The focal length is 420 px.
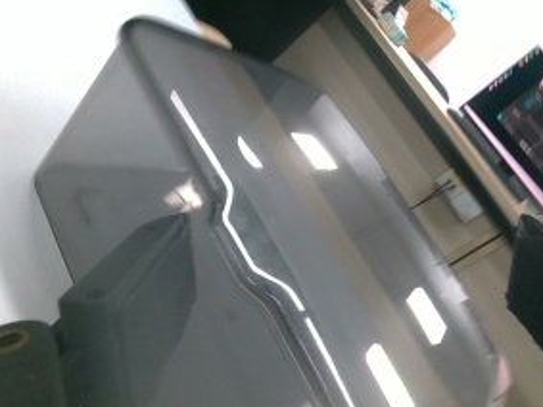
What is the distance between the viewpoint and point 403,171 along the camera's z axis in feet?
4.658

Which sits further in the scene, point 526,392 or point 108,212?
point 526,392

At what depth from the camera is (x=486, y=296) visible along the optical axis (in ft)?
4.284

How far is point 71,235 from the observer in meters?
0.203

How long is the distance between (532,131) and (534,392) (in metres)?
0.922

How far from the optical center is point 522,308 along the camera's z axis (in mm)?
85

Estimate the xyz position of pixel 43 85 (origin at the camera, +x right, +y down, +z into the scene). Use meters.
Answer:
(-0.138, -0.072, 0.270)

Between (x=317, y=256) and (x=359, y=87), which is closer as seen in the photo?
(x=317, y=256)

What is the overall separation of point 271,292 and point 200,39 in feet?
0.455

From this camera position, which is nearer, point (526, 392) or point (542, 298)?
point (542, 298)

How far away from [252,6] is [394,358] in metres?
1.344

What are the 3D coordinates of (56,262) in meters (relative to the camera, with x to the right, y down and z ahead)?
(-0.100, 0.027, 0.205)

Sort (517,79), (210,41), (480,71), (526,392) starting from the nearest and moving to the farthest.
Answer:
(210,41)
(526,392)
(517,79)
(480,71)

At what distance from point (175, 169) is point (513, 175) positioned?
1.676 m

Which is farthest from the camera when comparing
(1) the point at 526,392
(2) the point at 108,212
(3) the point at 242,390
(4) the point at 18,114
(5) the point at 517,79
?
(5) the point at 517,79

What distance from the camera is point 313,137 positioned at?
0.236m

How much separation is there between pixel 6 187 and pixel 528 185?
169.0 cm

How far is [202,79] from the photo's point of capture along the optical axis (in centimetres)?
18.5

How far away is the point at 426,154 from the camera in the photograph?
136.7 cm

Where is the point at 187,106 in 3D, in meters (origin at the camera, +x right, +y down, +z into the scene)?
(-0.032, -0.037, 0.165)

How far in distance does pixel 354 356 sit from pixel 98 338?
3.72 inches

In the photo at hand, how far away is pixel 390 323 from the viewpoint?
0.167m

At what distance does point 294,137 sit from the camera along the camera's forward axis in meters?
0.217
